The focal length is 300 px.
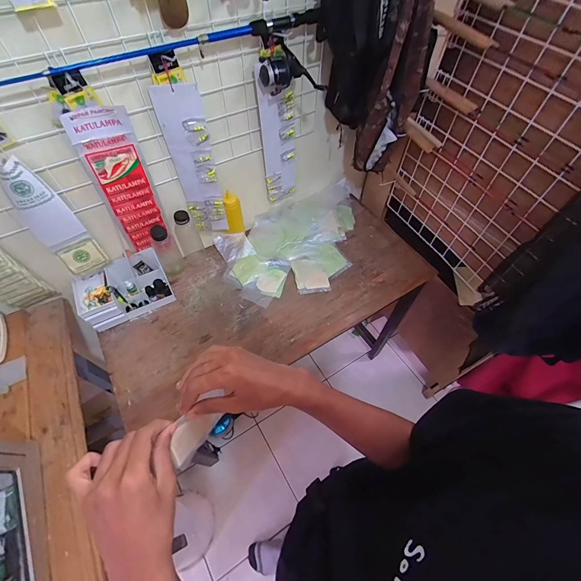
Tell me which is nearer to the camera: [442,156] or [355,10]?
[355,10]

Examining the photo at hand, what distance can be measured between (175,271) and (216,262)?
0.131m

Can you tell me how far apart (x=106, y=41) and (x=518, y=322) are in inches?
40.93

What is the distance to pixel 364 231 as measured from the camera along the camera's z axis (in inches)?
42.55

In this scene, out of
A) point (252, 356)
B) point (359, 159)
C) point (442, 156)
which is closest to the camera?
point (252, 356)

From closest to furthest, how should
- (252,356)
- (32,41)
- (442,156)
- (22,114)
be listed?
(252,356) → (32,41) → (22,114) → (442,156)

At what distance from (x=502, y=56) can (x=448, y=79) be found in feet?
0.541

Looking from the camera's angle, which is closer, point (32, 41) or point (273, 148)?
point (32, 41)

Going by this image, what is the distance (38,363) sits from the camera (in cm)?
71.4

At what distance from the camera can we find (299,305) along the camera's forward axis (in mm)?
919

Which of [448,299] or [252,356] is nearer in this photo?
[252,356]

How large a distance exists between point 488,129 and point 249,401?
82.3cm

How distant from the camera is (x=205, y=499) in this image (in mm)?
1246

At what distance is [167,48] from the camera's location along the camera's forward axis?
568 mm

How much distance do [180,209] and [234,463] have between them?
1.092 metres

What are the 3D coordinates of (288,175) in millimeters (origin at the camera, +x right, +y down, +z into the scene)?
(-5, -367, 962)

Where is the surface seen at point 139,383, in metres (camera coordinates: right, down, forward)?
(-0.385, 0.237, 0.775)

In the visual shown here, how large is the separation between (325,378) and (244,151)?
1132mm

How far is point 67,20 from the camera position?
0.489 meters

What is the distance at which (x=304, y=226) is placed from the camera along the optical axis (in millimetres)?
1039

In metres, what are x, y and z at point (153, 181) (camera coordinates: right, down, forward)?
(-0.338, -0.270, 0.749)

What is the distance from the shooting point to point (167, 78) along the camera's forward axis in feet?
1.965

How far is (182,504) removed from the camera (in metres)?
1.208
